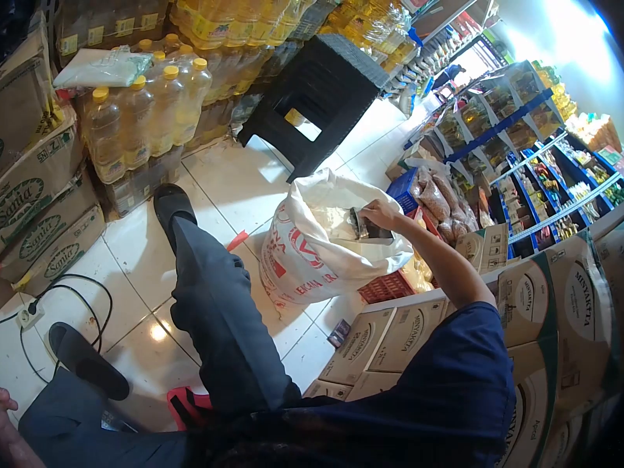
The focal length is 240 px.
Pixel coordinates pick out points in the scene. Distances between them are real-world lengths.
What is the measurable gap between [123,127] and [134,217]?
405 millimetres

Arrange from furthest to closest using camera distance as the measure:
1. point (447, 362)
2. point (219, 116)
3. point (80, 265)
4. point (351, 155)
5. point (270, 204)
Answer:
point (351, 155), point (270, 204), point (219, 116), point (80, 265), point (447, 362)

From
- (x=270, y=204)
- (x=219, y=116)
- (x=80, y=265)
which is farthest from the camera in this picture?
(x=270, y=204)

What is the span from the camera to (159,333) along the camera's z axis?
1.771ft

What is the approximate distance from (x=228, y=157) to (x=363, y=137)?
1.05 metres

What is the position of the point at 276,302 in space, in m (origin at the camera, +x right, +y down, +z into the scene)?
(-0.119, 0.233, 0.789)

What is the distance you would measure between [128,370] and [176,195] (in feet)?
1.95

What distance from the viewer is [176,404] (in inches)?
16.40

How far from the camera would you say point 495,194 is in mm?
2454

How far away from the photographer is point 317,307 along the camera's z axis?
2.916ft

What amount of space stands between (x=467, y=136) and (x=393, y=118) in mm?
865

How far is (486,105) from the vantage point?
1279 mm

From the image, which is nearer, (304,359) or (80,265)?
(80,265)

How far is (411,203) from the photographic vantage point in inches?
45.02

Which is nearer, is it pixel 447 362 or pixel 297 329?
pixel 447 362

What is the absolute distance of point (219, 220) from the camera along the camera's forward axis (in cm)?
78.3

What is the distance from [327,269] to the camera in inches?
19.63

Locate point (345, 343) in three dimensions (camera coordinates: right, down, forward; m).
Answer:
(0.136, 0.422, 0.853)

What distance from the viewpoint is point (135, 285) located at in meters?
0.55

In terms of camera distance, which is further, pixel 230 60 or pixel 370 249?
pixel 370 249

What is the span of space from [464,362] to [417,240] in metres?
0.29

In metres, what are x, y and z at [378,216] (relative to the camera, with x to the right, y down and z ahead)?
(0.146, -0.039, 0.515)

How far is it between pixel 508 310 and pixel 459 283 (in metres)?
0.21
